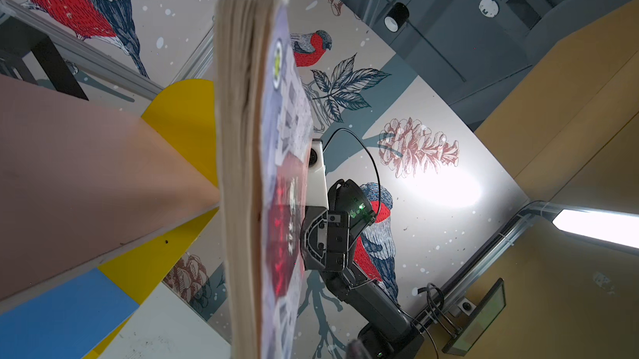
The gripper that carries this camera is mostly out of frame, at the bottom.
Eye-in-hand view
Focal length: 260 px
**Question:** Which direction along each gripper axis, and how far, to get the fingertips on the book in centimeters?
**Answer:** 1.1cm left, then 8.3cm up, then 0.8cm forward

